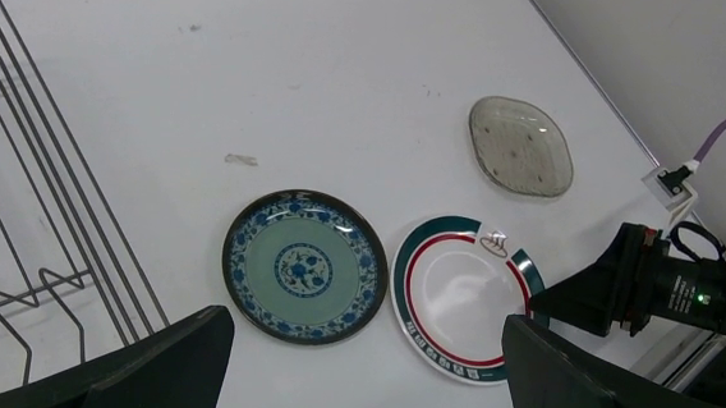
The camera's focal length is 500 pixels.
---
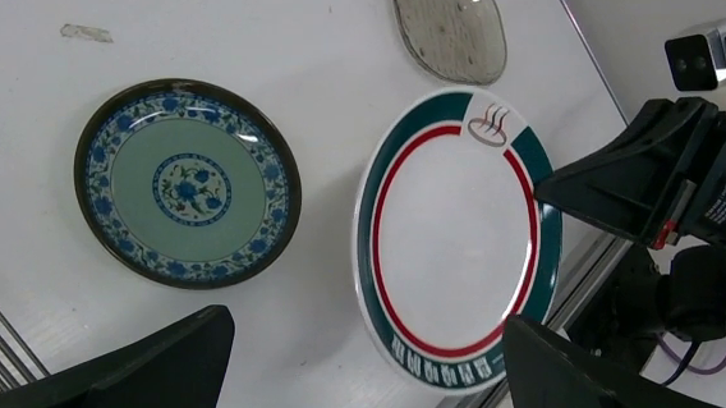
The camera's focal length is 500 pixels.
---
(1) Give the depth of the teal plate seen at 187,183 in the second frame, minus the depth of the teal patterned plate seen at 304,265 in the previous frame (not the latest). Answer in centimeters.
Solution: -10.9cm
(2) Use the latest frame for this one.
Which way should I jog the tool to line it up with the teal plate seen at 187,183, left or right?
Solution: Left
